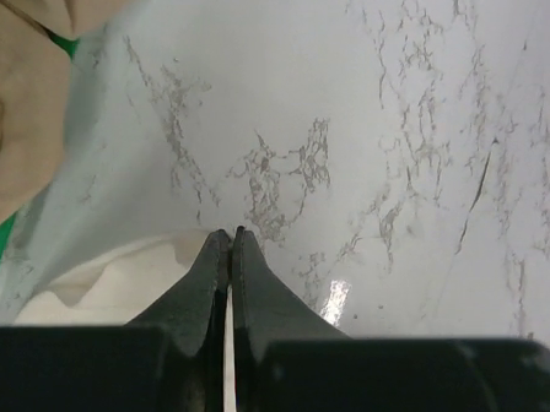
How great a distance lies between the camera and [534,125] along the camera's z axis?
0.420 metres

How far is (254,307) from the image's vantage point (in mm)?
89

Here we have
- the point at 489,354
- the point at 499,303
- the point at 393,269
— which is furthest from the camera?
the point at 499,303

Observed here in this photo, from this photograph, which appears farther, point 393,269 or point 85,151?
point 393,269

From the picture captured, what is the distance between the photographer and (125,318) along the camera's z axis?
0.298m

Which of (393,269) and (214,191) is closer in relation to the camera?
(214,191)

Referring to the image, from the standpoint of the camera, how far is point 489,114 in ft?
1.308

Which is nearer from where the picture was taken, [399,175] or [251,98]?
[251,98]

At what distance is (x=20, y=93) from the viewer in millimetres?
195

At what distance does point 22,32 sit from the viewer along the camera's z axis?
0.190 m

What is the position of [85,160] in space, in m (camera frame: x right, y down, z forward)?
(-0.113, -0.027, 0.278)

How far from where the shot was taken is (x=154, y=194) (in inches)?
11.70

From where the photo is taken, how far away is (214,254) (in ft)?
0.394

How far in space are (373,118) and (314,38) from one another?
0.238 ft

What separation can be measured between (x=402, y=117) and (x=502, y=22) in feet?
0.407

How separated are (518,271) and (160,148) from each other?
324 millimetres

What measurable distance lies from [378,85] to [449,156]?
8.5cm

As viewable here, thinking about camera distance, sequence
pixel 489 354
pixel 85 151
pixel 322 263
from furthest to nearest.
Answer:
1. pixel 322 263
2. pixel 85 151
3. pixel 489 354

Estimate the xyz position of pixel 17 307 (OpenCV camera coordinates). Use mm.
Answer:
(-151, 60, 272)

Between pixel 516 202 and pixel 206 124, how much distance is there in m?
0.277

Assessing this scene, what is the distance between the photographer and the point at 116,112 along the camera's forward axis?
0.282 metres

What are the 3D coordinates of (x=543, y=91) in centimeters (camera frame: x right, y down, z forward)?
(22.7, -9.8, 42.0)

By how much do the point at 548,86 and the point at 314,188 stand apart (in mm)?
237
